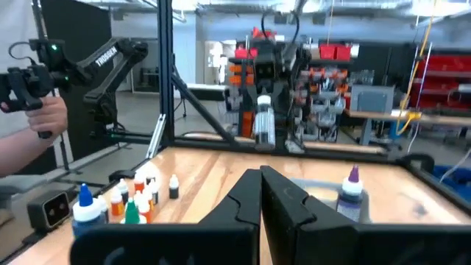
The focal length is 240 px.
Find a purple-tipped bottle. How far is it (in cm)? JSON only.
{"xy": [349, 199], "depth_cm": 35.4}
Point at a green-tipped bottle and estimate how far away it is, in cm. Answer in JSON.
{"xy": [131, 216], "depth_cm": 24.6}
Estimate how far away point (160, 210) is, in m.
0.44
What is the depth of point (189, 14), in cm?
452.6
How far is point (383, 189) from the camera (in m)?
0.56
